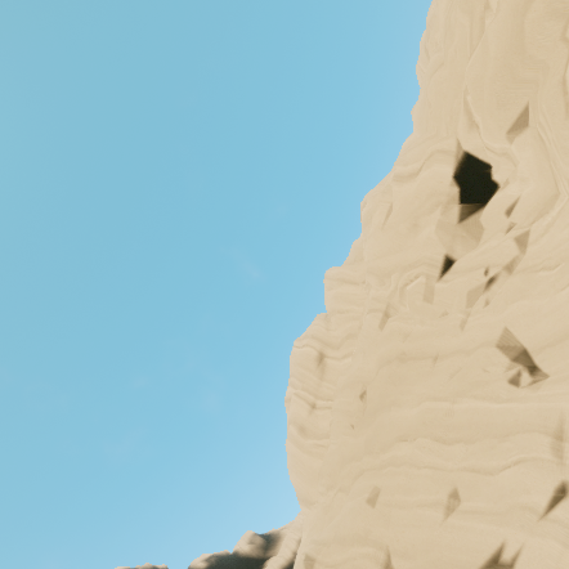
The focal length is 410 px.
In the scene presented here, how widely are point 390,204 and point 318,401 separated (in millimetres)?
11846

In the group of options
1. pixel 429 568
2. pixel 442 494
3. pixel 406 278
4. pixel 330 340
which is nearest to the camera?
pixel 429 568

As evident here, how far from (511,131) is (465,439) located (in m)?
10.5

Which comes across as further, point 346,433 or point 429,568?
point 346,433

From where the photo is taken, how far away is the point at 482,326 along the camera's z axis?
48.7ft

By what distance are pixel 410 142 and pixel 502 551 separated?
1841 cm

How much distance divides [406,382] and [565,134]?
9.37 metres

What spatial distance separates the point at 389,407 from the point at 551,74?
1177cm

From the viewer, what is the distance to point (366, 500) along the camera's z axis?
13.1 m

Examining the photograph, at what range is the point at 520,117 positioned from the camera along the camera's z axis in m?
14.7

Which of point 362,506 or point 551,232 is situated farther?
point 551,232

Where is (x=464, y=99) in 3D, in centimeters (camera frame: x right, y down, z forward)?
(669, -681, 1677)

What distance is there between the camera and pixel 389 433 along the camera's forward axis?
49.7 feet

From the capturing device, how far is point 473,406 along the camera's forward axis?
12.7 metres

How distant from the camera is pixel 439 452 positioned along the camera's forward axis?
12595 millimetres

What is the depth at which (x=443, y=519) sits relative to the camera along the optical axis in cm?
1052

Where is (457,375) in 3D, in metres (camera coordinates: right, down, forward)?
(5.86, 3.18, 14.24)

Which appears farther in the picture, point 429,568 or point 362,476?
point 362,476

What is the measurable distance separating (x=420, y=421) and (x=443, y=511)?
3.55m

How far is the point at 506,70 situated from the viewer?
46.3 ft

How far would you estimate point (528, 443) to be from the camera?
33.5 feet

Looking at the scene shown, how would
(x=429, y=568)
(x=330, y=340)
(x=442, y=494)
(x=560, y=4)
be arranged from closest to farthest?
(x=429, y=568) → (x=442, y=494) → (x=560, y=4) → (x=330, y=340)

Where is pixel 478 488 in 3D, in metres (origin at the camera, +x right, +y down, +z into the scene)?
(5.04, 5.38, 10.67)
